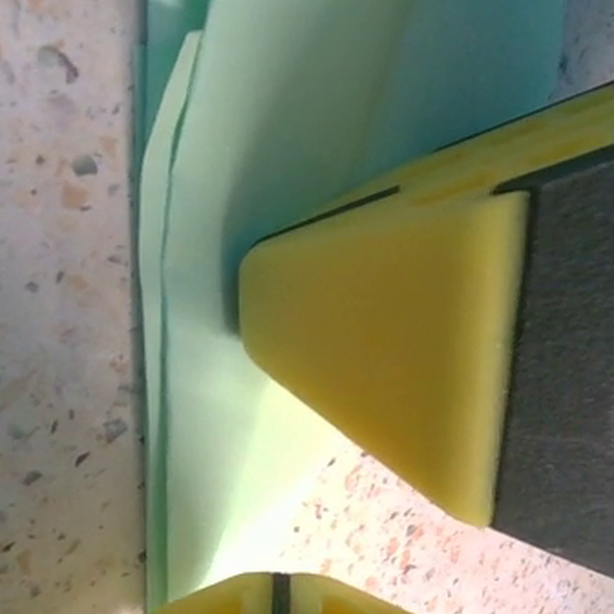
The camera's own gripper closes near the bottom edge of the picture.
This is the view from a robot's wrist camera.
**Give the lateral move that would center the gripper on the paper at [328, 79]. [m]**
right 0.006

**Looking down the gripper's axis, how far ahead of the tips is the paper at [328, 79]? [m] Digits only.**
0.038

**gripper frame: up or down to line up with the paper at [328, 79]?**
up

